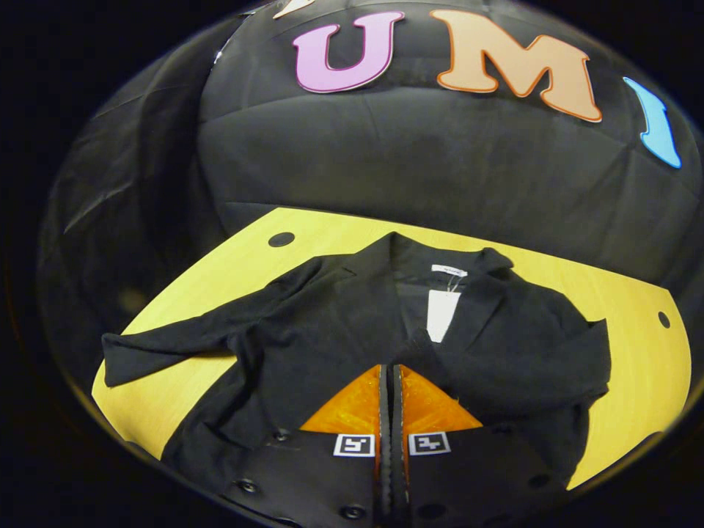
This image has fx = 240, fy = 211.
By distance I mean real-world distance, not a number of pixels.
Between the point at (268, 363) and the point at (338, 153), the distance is 53 cm.
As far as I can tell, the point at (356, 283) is 32 cm from the camera.
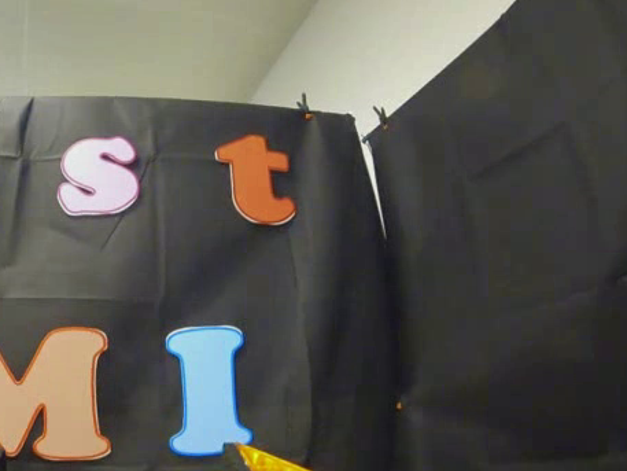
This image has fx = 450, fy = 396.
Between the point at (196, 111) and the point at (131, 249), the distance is 51 cm.
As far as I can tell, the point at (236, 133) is 119 cm from the camera.
